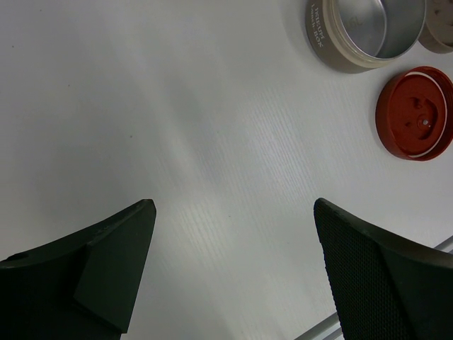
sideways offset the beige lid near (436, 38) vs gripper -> 9.9 inches to the right
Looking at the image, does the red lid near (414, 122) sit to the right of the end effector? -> Yes
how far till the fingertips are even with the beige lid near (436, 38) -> 10.4 inches
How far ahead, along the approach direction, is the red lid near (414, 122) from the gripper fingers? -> 7.7 inches
